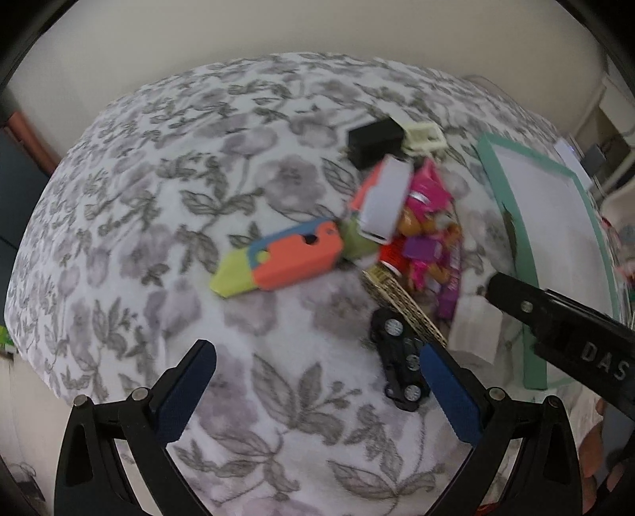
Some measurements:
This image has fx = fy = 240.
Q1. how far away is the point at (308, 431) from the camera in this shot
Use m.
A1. It's about 0.149 m away.

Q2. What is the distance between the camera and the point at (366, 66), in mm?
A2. Somewhere near 314 mm.

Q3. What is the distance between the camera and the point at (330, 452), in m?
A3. Roughly 0.142 m.

